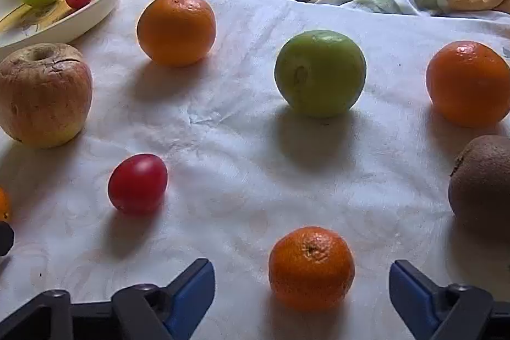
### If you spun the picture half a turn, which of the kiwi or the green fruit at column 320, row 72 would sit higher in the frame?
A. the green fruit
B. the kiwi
B

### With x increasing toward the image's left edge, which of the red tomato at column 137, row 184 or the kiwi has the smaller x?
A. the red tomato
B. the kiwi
B

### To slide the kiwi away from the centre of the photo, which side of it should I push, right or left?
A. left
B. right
A

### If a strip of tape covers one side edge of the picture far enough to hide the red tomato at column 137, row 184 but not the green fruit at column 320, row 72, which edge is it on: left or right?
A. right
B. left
B

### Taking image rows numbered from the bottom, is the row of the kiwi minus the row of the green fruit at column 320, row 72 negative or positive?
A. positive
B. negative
B

